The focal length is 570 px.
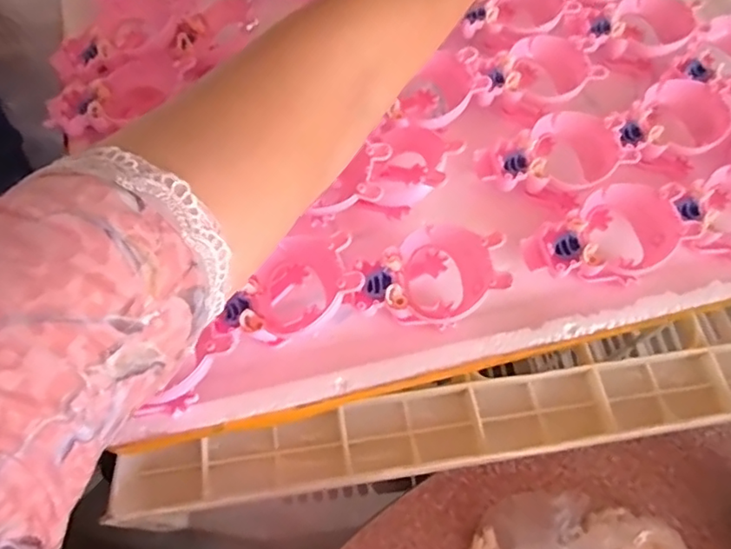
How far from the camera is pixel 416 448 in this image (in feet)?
1.17

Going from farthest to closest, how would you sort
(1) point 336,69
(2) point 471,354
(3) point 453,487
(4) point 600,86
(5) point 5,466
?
(4) point 600,86 → (3) point 453,487 → (2) point 471,354 → (1) point 336,69 → (5) point 5,466

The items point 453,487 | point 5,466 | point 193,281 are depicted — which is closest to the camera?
point 5,466

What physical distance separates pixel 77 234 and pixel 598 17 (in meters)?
0.44

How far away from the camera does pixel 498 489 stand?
0.42m

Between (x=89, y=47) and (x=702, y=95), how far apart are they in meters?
0.44

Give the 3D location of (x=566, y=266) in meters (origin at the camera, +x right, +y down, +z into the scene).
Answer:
(0.124, -0.005, 0.353)

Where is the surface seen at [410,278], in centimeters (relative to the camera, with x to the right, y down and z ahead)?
(2.8, 0.2, 36.0)

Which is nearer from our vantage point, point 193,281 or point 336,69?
point 193,281

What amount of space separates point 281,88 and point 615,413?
292mm

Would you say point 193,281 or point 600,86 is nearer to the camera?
point 193,281

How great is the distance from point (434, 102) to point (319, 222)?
140 millimetres

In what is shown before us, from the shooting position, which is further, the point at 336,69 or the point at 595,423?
the point at 595,423

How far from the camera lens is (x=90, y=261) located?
162 mm

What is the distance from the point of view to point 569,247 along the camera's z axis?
36.6cm

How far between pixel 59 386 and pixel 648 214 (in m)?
0.34

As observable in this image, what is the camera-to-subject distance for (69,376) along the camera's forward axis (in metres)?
0.15

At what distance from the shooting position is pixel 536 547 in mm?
367

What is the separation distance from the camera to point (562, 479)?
1.414 feet

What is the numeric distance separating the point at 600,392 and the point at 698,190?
5.92 inches

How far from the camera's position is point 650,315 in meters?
0.36

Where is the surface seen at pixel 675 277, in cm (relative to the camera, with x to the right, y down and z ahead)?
(20.4, 0.2, 37.8)

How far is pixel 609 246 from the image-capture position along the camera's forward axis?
385mm
